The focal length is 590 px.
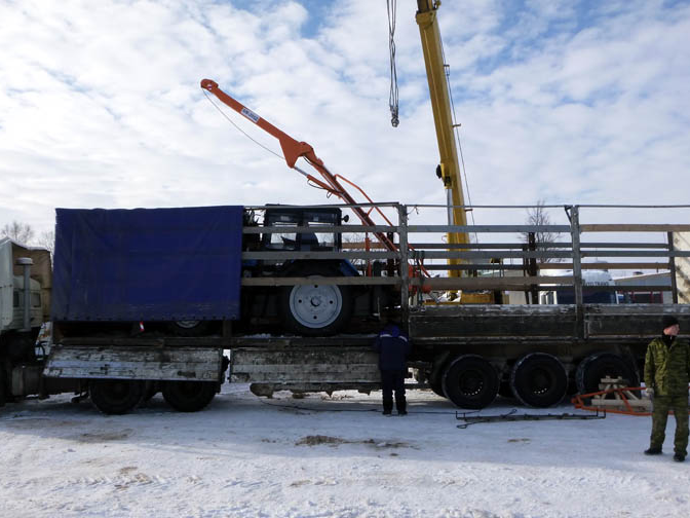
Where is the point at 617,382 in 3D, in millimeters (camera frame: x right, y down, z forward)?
(4482, 2037, 9637)

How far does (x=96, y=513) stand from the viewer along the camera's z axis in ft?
16.1

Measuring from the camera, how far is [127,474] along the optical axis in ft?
20.0

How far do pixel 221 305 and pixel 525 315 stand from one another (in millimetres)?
5069

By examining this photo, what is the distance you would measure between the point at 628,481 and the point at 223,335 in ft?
21.3

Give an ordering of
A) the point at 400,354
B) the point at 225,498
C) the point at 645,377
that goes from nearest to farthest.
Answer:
the point at 225,498 → the point at 645,377 → the point at 400,354

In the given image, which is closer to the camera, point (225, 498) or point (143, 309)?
point (225, 498)

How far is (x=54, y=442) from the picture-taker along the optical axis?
25.3ft

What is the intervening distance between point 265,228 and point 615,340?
621cm

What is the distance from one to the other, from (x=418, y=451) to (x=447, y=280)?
374 cm

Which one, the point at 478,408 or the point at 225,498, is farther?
the point at 478,408

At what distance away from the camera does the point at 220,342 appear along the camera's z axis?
32.4 ft

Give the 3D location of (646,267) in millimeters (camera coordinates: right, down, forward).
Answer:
(5657, 166, 11035)

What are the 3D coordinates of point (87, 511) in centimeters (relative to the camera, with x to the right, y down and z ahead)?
(-220, 215, 497)

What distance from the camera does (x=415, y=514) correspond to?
15.7ft

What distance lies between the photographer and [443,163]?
14559 mm

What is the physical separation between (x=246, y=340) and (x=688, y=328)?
7.45 meters

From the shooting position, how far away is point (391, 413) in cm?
948

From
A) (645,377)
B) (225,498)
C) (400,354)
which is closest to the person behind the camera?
(225,498)

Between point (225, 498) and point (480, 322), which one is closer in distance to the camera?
point (225, 498)

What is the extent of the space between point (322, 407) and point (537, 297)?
480 centimetres

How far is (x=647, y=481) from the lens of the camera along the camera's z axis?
5543 mm

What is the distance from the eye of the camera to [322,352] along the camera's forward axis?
32.1ft
